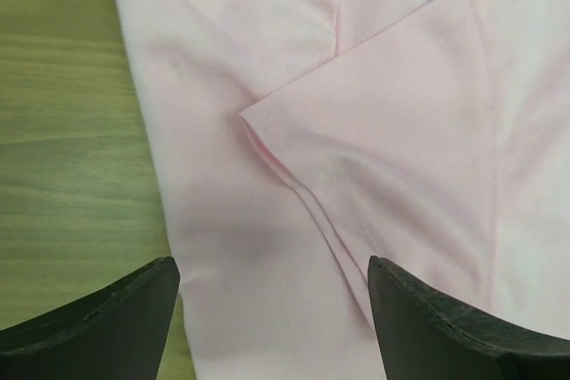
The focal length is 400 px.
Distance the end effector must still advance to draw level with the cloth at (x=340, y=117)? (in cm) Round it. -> About 9 centimeters
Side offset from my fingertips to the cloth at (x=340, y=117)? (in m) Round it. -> Right by 0.03 meters
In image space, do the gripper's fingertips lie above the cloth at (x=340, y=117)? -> No
